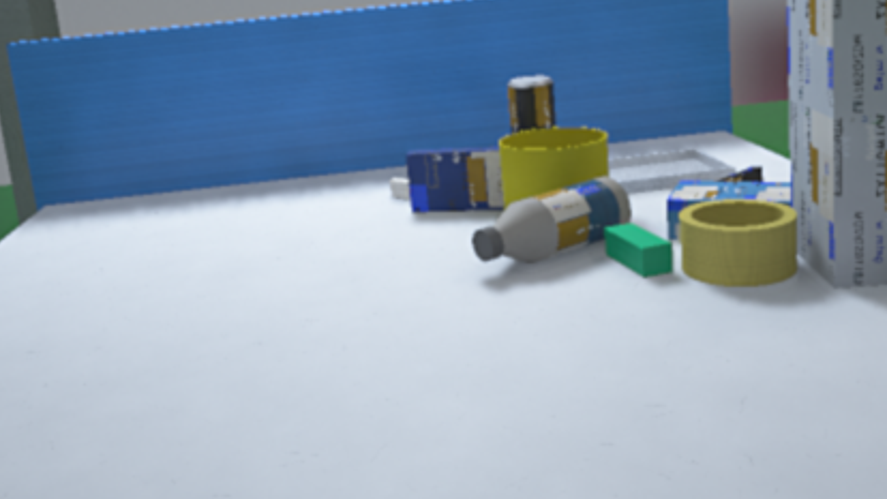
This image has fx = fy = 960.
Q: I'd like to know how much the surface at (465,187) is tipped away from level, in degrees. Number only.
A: 90
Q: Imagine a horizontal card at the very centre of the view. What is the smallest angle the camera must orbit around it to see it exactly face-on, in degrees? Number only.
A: 73
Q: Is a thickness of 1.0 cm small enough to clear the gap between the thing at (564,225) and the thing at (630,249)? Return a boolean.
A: true
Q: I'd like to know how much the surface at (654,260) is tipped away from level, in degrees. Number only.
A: 90
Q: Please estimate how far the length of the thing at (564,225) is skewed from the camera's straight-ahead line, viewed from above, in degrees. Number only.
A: 56
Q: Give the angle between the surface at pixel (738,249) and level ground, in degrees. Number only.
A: 90
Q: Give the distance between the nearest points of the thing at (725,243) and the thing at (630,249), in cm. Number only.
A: 0.7
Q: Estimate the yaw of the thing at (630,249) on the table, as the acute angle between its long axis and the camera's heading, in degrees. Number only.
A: 15
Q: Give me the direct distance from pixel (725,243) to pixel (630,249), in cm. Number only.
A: 8.7
